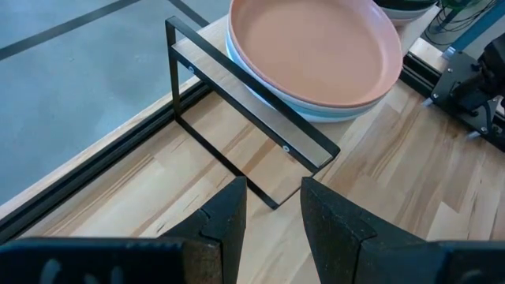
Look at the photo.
- Robot, how far up or down in your own frame do you need to shift to line up with the pale plate at (316, 113) (cm)?
- 0.3 cm up
- Do we move right or left to line up with the pale plate at (316, 113)?
A) right
B) left
- A
- How far is it, along the gripper's heading, from the fingertips to the pale plate at (316, 113)?
A) 6.7 cm
B) 12.9 cm
- B
